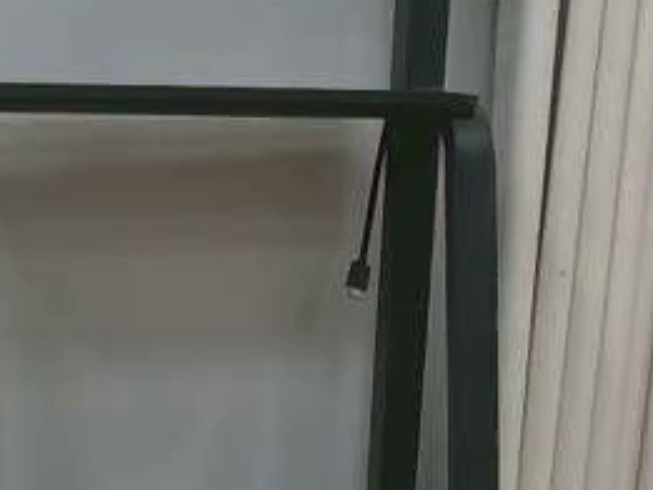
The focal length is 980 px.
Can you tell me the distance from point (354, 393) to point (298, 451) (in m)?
0.09

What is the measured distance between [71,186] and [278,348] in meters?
0.29

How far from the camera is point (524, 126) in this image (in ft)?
3.26

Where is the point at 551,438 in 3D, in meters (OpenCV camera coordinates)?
(0.229, 0.201, 1.029)

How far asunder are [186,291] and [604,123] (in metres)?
0.45

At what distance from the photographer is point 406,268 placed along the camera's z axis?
38.92 inches

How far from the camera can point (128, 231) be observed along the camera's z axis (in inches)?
40.43

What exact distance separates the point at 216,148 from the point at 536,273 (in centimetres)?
35.0

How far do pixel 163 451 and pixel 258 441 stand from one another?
0.11 metres

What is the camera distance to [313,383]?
1.11 metres

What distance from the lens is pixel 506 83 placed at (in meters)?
1.02

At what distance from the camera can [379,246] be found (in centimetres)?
107.2

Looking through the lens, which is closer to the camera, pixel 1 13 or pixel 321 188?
pixel 1 13

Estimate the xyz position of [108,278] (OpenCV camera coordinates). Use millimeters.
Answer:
(-233, 36, 1029)

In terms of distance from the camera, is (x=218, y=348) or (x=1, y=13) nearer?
(x=1, y=13)

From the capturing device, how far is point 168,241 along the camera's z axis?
1.04m

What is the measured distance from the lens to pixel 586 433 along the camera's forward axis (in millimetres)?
1036

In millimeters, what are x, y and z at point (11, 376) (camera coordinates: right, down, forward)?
(-339, 140, 1015)

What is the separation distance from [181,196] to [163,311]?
126mm

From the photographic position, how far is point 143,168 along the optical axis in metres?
1.02
